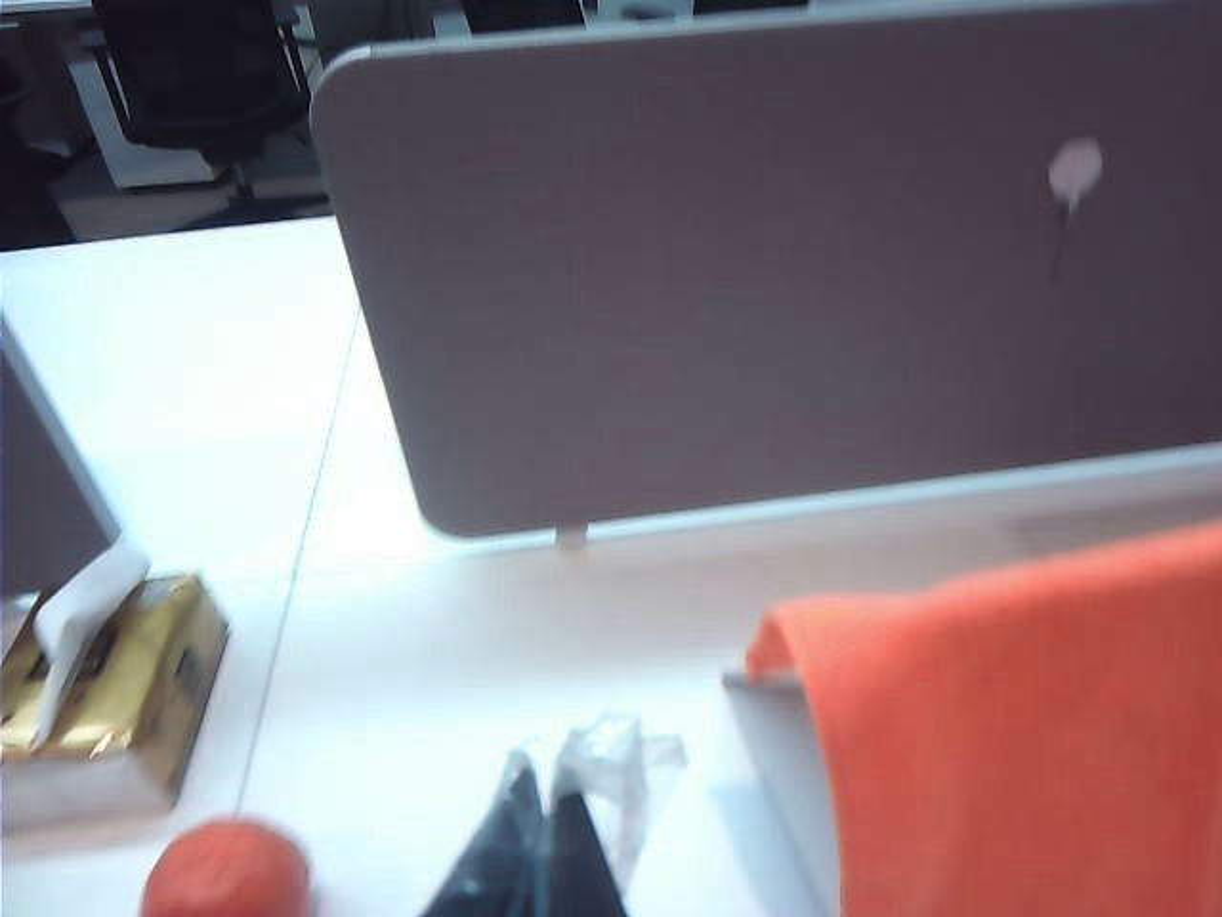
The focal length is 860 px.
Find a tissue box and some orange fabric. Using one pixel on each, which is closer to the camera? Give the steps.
Tissue box: at (117, 753), depth ≈ 44.9 cm
Orange fabric: at (1020, 717), depth ≈ 28.7 cm
Depths: 28.7 < 44.9
Closer to the camera: orange fabric
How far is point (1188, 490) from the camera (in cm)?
63.9
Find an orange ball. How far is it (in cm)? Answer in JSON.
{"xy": [231, 868], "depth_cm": 38.1}
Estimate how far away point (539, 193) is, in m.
0.459
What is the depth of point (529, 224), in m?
0.469
